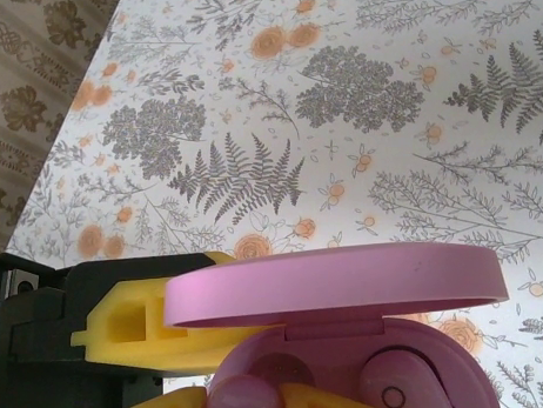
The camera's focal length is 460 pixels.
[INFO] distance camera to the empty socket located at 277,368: 9.8cm
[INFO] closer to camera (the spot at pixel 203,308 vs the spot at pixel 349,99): the spot at pixel 203,308
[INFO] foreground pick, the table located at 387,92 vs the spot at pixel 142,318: the spot at pixel 142,318
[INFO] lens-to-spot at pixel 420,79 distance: 42.9cm
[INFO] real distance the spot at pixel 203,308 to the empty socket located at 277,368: 3.5cm
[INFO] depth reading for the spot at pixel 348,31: 47.9cm
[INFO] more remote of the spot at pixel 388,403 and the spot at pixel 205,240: the spot at pixel 205,240
